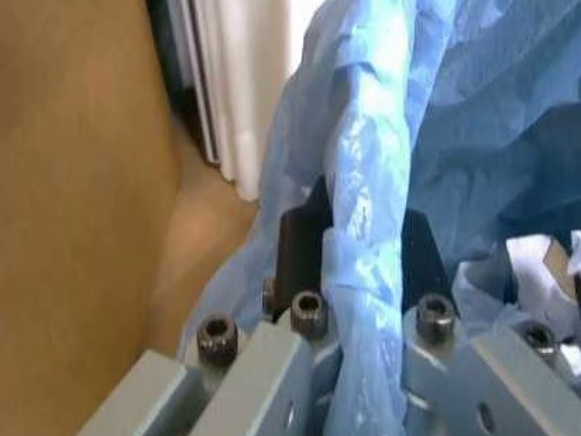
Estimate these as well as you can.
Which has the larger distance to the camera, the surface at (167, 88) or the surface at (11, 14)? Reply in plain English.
It would be the surface at (167, 88).
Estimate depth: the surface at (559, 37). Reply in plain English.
19.1 centimetres or so.
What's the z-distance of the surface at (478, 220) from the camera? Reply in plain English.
About 24.6 centimetres.
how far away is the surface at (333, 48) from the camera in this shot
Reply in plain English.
Somewhere near 11.4 centimetres.
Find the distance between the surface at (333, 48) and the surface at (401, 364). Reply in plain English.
Around 6.0 centimetres, point to point.
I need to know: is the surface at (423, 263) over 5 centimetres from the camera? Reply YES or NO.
YES.
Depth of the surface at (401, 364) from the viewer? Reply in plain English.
9.0 centimetres or so.
